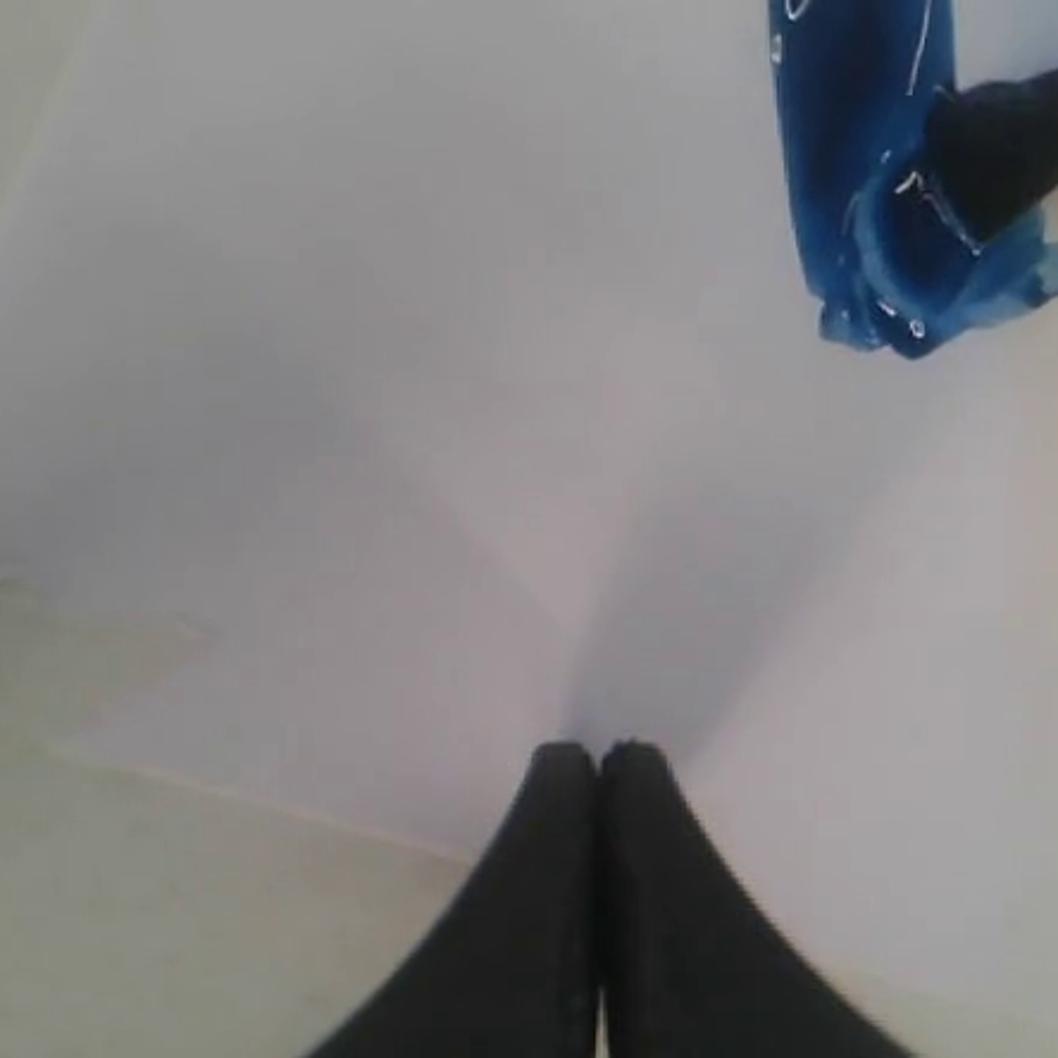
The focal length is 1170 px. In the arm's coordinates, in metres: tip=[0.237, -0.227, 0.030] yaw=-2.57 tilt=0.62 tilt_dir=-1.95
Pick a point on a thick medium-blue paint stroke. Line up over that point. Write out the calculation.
Thick medium-blue paint stroke: pixel (859, 108)
Spot straight below the gripper: (547, 808)
Gap right in the image: about 0.043 m
Gap up in the image: about 0.083 m
Image right, in the arm's axes = (cos(yaw), sin(yaw)) = (cos(-2.57), sin(-2.57)) = (-0.841, -0.541)
Image up, in the arm's axes = (-sin(yaw), cos(yaw)) = (0.541, -0.841)
Move = gap right * image right + gap up * image up = 0.043 * (-0.841, -0.541) + 0.083 * (0.541, -0.841) = (0.009, -0.093) m
Goal = tip + move = (0.237, -0.227) + (0.009, -0.093) = (0.246, -0.320) m
Length of the move = sqrt(0.009^2 + (-0.093)^2) = 0.093 m
Already lined up (within 0.02 m)? 0.093 >= 0.02, so no
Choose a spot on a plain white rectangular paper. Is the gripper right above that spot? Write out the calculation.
Plain white rectangular paper: pixel (418, 358)
Spot straight below the gripper: (547, 808)
Gap right in the image: about -0.015 m
Gap up in the image: about 0.048 m
Image right, in the arm's axes = (cos(yaw), sin(yaw)) = (cos(-2.57), sin(-2.57)) = (-0.841, -0.541)
Image up, in the arm's axes = (-sin(yaw), cos(yaw)) = (0.541, -0.841)
Move = gap right * image right + gap up * image up = -0.015 * (-0.841, -0.541) + 0.048 * (0.541, -0.841) = (0.039, -0.032) m
Goal = tip + move = (0.237, -0.227) + (0.039, -0.032) = (0.276, -0.259) m
Length of the move = sqrt(0.039^2 + (-0.032)^2) = 0.050 m
Lined up (within 0.02 m)? 0.050 >= 0.02, so no
